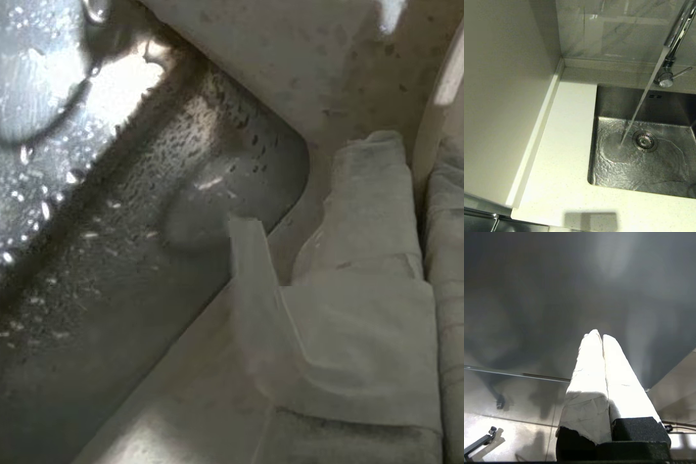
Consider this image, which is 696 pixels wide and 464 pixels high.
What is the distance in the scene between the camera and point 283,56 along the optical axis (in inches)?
5.34

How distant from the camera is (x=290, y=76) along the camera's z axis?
5.37 inches

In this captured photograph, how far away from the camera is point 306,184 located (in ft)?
0.470

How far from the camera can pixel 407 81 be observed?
137 mm

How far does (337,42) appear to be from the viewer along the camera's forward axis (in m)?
0.134

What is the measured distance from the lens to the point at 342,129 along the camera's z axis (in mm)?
139
